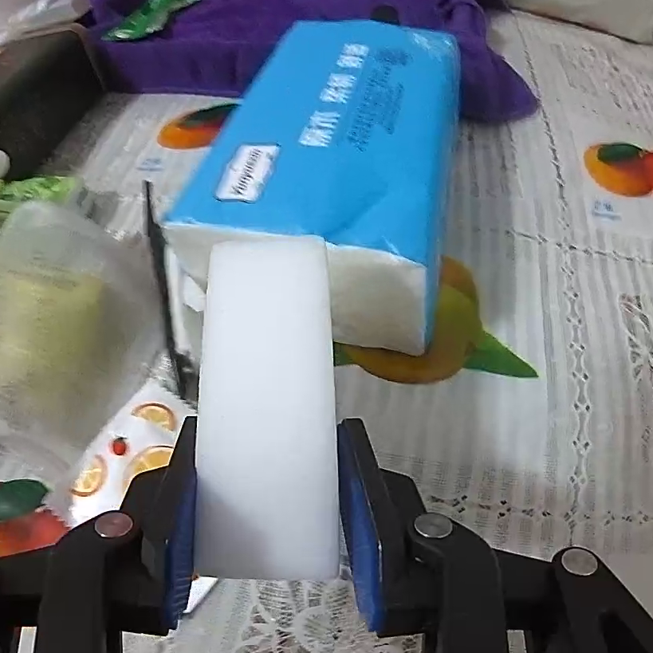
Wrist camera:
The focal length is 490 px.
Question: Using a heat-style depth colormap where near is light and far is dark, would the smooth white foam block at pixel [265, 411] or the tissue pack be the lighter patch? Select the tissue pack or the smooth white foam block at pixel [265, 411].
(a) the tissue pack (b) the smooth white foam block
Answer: b

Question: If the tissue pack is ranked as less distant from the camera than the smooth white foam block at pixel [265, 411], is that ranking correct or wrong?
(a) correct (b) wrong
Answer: b

